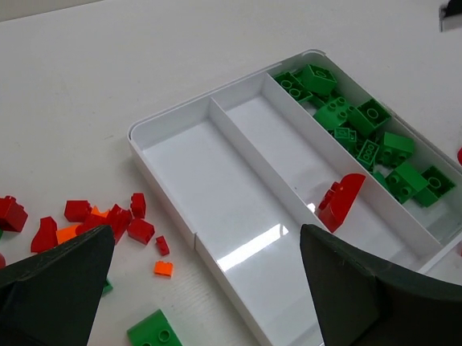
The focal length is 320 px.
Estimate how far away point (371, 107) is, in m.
0.36
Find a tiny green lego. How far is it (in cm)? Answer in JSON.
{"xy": [406, 182], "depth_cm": 31.4}
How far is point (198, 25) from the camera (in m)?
0.48
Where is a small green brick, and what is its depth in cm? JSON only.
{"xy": [370, 116], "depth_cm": 35.6}
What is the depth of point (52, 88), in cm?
39.0
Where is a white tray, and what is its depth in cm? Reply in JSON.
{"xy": [239, 160], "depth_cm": 34.8}
